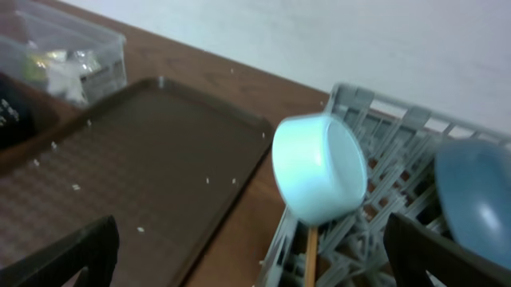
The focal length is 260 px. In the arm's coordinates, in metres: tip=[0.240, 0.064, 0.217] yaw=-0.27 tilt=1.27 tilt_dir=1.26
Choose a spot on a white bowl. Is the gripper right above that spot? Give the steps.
White bowl: at (320, 164)
Going straight down, the gripper lands: below the image
Gap right in the image ≈ 0.068 m
Gap up in the image ≈ 0.110 m
Image right, in the arm's axes = (cos(yaw), sin(yaw)) = (cos(-0.27), sin(-0.27)) = (0.964, -0.267)
Image up, in the arm's axes = (-sin(yaw), cos(yaw)) = (0.267, 0.964)
Move = gap right · image right + gap up · image up = 0.068 · (0.964, -0.267) + 0.110 · (0.267, 0.964) = (0.095, 0.088) m
Target = tip + move = (0.240, 0.064) + (0.095, 0.088) = (0.335, 0.152) m
Distance to move = √(0.095² + 0.088²) = 0.129 m
Lined up (within 0.02 m)? 0.129 ≥ 0.02, so no
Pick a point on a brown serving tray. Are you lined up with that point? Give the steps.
Brown serving tray: at (149, 162)
Going straight down, the gripper lands: below the image
Gap right in the image ≈ -0.135 m
Gap up in the image ≈ 0.225 m
Image right, in the arm's axes = (cos(yaw), sin(yaw)) = (cos(-0.27), sin(-0.27)) = (0.964, -0.267)
Image up, in the arm's axes = (-sin(yaw), cos(yaw)) = (0.267, 0.964)
Move = gap right · image right + gap up · image up = -0.135 · (0.964, -0.267) + 0.225 · (0.267, 0.964) = (-0.070, 0.253) m
Target = tip + move = (0.240, 0.064) + (-0.070, 0.253) = (0.170, 0.317) m
Distance to move = √((-0.070)² + 0.253²) = 0.263 m
Lined up (within 0.02 m)? 0.263 ≥ 0.02, so no
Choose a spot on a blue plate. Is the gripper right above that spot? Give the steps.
Blue plate: at (473, 162)
Going straight down, the gripper lands: below the image
Gap right in the image ≈ 0.251 m
Gap up in the image ≈ 0.149 m
Image right, in the arm's axes = (cos(yaw), sin(yaw)) = (cos(-0.27), sin(-0.27)) = (0.964, -0.267)
Image up, in the arm's axes = (-sin(yaw), cos(yaw)) = (0.267, 0.964)
Move = gap right · image right + gap up · image up = 0.251 · (0.964, -0.267) + 0.149 · (0.267, 0.964) = (0.282, 0.077) m
Target = tip + move = (0.240, 0.064) + (0.282, 0.077) = (0.522, 0.141) m
Distance to move = √(0.282² + 0.077²) = 0.292 m
Lined up (within 0.02 m)? 0.292 ≥ 0.02, so no
